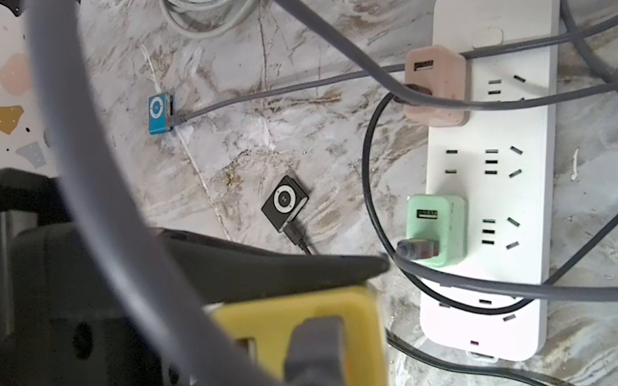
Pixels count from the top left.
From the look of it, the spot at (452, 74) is 11.1 in from the camera.
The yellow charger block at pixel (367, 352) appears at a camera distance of 3.8 in.
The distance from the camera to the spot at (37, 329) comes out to 3.9 in.
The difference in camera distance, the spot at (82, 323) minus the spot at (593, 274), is -7.4 in.
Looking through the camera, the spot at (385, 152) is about 14.7 in away.
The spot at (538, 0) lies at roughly 11.5 in from the camera.
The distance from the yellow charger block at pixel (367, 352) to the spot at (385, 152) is 11.3 in.
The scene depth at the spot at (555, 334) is 12.0 in.
